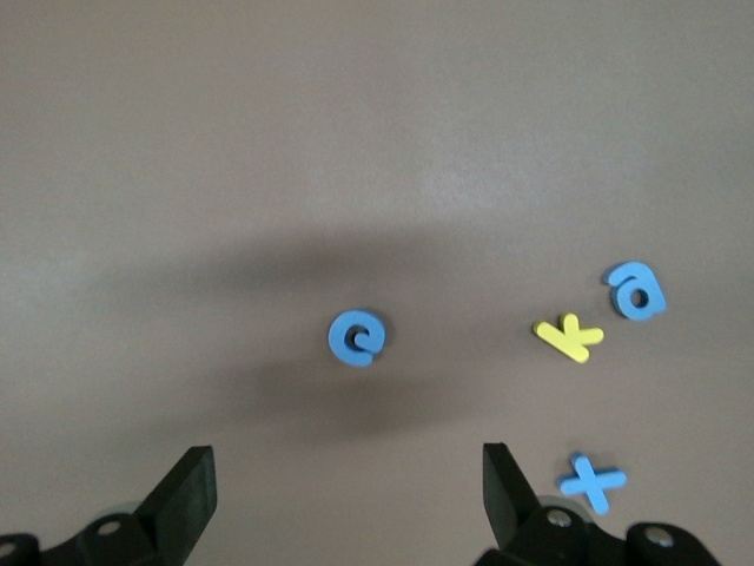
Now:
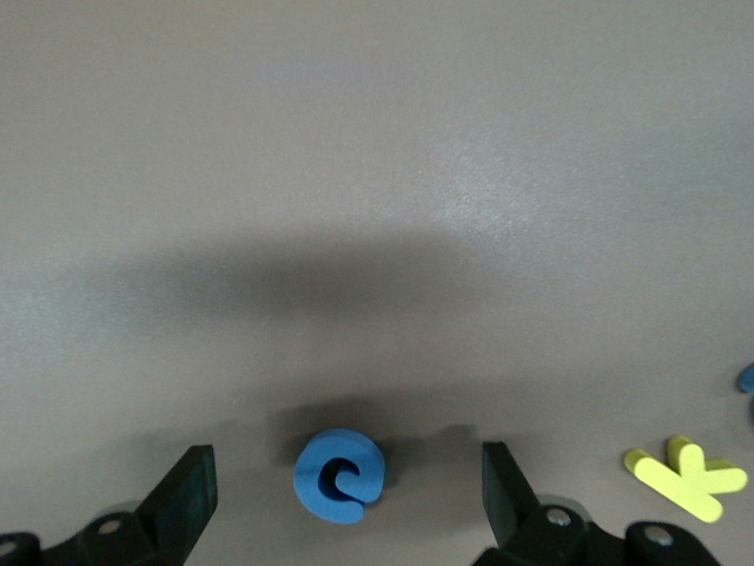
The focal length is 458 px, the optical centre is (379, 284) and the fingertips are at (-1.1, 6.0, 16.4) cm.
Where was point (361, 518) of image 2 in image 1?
[371, 363]
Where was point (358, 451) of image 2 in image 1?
[368, 320]
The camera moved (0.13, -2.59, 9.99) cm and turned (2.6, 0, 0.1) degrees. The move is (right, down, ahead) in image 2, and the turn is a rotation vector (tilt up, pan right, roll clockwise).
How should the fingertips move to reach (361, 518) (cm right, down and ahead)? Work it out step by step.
In image 1: (371, 363)
Lens distortion: small
Corrected for the turn = (371, 363) rotated by (-2.6, 0, -0.1) degrees = (371, 385)
Parallax in y = 385 - 518 = -133 px
Pixels from centre = 385 - 284 = 101 px
Depth = (focal length · move down - pixels from centre · move ahead) / parallax = (458 · (-2.59) - 101 · 9.99) / (-133) = (-1186.22 - 1008.99) / (-133) = -2195.21 / (-133) = 16.5 cm
Right of the camera = (x - centre x) · depth / focal length = (361 - 379) · 16.5 / 458 = -0.6 cm
Down from the camera = (y - centre y) · depth / focal length = (518 - 284) · 16.5 / 458 = 8.4 cm
From the fingertips = (right, down, depth) - fingertips = (-0.6, 8.4, 16.5) - (-1.1, 6.0, 16.4) = (0.5, 2.4, 0.1) cm
If I closed now, would that point be between the fingertips? no
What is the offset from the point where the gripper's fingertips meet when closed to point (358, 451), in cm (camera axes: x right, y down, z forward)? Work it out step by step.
In image 1: (368, 320)
Lens distortion: small
Corrected for the turn = (368, 320) rotated by (-2.6, 0, -0.1) degrees = (368, 341)
Parallax in y = 341 - 451 = -110 px
Pixels from centre = 341 - 284 = 57 px
Depth = (focal length · move down - pixels from centre · move ahead) / parallax = (458 · (-2.59) - 57 · 9.99) / (-110) = (-1186.22 - 569.43) / (-110) = -1755.65 / (-110) = 16.0 cm
Right of the camera = (x - centre x) · depth / focal length = (358 - 379) · 16.0 / 458 = -0.7 cm
Down from the camera = (y - centre y) · depth / focal length = (451 - 284) · 16.0 / 458 = 5.8 cm
From the fingertips = (right, down, depth) - fingertips = (-0.7, 5.8, 16.0) - (-1.1, 6.0, 16.4) = (0.4, -0.2, -0.4) cm
If I closed now, would that point be between the fingertips? yes
